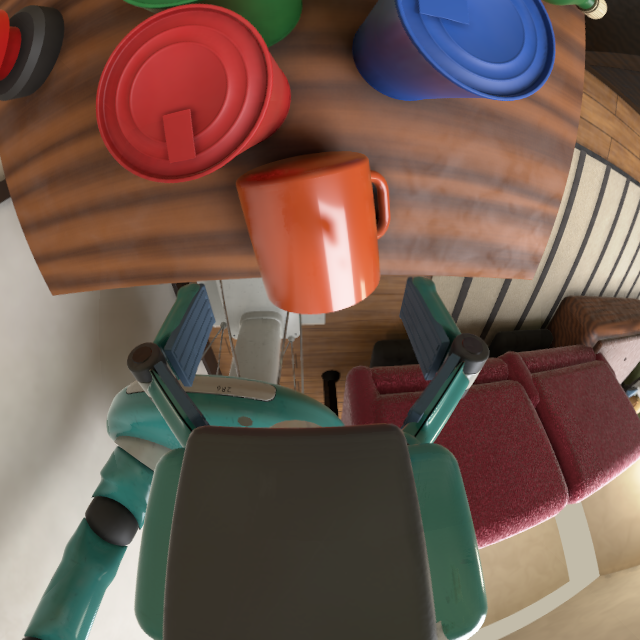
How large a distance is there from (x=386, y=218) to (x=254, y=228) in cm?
13.0

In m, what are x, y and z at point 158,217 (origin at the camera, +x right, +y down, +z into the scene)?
(-0.164, -0.104, 0.241)

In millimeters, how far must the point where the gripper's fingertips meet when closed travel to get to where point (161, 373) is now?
76

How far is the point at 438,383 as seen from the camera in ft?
0.270

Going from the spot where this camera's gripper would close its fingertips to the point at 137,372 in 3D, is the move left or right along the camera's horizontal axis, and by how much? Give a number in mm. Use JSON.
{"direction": "left", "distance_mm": 59}

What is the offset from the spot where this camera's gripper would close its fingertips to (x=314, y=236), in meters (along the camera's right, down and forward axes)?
(0.003, -0.040, 0.030)

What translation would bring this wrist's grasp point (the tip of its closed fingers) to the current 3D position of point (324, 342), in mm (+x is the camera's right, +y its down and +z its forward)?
(31, 130, 1349)

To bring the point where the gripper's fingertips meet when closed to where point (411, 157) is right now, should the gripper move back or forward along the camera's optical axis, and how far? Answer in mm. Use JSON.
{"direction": "forward", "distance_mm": 80}

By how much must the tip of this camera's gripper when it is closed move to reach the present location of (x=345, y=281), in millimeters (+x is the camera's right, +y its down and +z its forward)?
(24, -16, 55)

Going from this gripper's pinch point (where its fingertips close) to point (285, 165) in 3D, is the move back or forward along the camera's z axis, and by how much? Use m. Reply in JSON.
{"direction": "forward", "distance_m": 0.038}

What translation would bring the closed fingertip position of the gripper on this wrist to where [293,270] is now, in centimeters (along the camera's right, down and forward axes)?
(-1.1, -2.2, 4.7)

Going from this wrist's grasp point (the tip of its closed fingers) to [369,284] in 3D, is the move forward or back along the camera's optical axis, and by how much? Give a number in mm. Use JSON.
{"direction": "forward", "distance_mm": 71}

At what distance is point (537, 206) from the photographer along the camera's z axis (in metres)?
0.238

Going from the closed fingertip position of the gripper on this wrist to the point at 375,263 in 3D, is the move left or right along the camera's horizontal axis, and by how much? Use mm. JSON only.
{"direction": "right", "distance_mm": 49}

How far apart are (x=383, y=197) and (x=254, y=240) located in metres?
0.125

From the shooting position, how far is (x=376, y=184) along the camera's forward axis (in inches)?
8.84

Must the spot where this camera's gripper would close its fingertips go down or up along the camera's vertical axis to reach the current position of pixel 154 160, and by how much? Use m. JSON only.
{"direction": "up", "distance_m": 0.065}

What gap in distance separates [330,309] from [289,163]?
0.111m

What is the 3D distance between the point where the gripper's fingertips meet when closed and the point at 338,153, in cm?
12.7

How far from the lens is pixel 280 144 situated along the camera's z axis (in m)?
0.207
